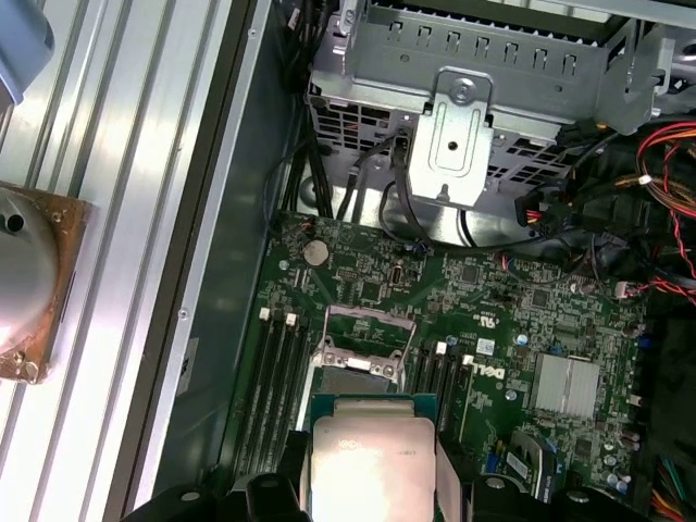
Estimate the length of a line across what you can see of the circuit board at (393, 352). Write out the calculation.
Physical size: about 30.3 cm
Edges: (244, 343), (632, 367)
Size in pixels = sqrt((632 - 244)^2 + (367 - 343)^2) = 389 px
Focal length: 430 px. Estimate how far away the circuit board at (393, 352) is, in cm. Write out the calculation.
Distance = focal length * physical size / size in pixels = 430 * 30.3 / 389 = 33.5 cm
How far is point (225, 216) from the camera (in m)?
0.22
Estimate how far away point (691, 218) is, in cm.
25.9
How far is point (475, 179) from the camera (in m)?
0.27
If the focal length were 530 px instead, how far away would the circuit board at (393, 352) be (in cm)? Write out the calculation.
Distance = focal length * physical size / size in pixels = 530 * 30.3 / 389 = 41.3 cm
